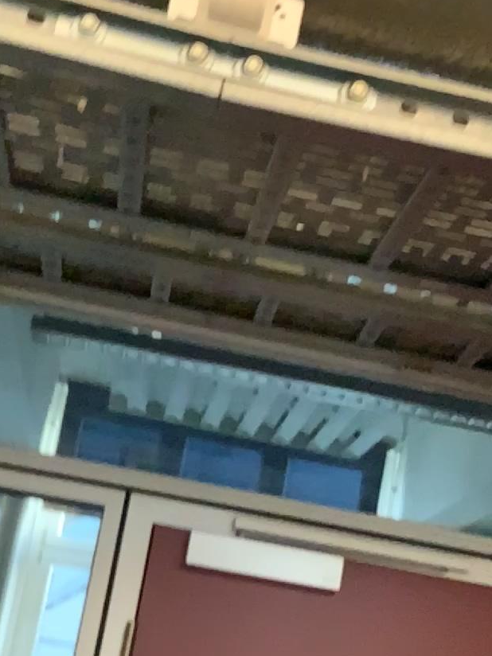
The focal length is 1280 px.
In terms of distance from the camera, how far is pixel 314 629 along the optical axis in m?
2.24

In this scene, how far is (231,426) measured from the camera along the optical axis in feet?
11.3

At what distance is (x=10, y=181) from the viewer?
150 cm

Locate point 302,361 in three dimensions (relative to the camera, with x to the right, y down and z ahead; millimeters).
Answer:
(85, 49, 1904)

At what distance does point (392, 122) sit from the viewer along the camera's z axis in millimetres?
1208

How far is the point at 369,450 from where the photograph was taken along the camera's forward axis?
11.4ft

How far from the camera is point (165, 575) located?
2.24 metres

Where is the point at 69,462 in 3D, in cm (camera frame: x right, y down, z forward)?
(-33, 26, 243)

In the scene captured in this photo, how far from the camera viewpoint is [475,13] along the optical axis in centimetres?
131

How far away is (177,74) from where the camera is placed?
1.19m

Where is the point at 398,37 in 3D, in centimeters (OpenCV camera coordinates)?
(15, -29, 132)

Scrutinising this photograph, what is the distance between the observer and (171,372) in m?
3.48
